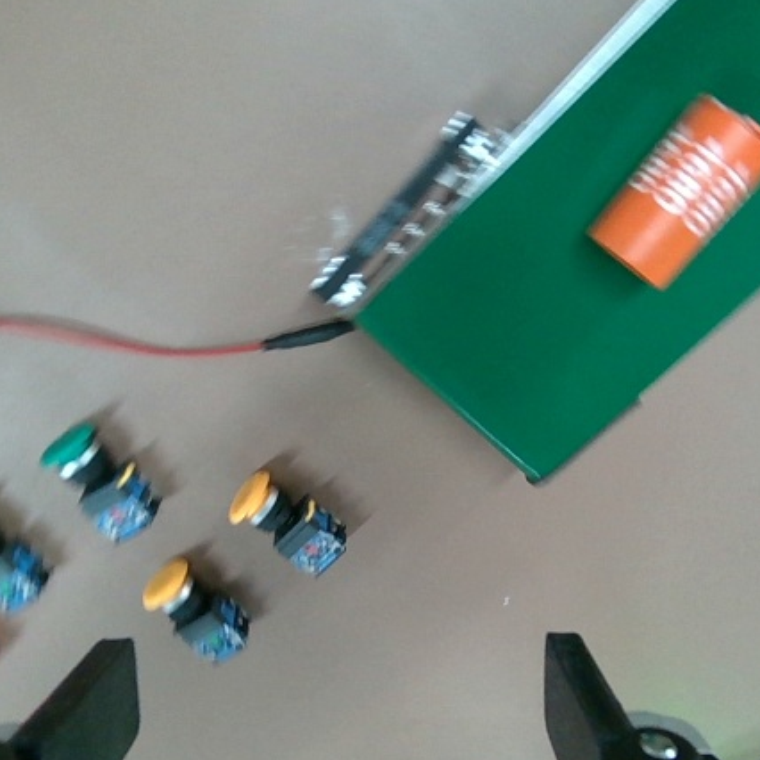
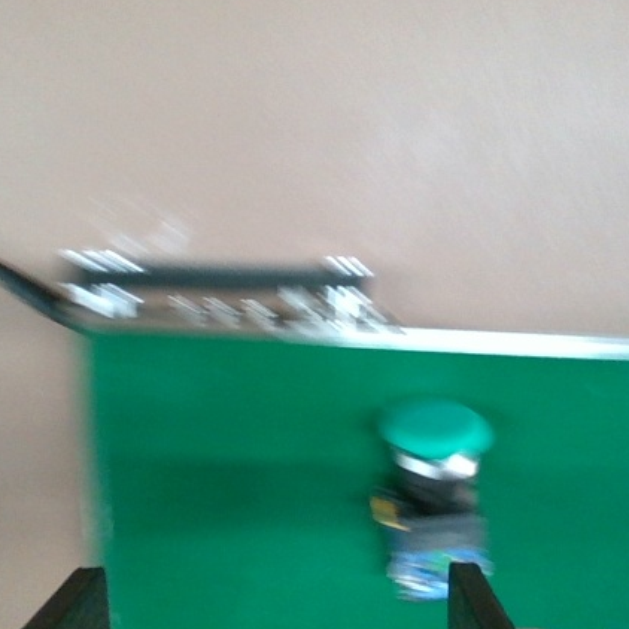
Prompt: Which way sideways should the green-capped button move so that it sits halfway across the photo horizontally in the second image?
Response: Left.

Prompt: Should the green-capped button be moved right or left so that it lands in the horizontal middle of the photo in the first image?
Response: Right.

